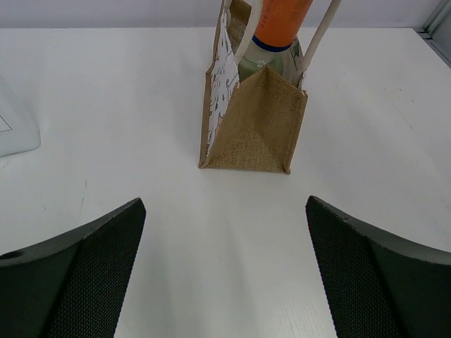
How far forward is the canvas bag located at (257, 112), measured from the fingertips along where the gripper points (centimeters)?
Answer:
19.1 cm
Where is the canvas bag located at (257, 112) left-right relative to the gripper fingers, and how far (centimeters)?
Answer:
3.9 cm right
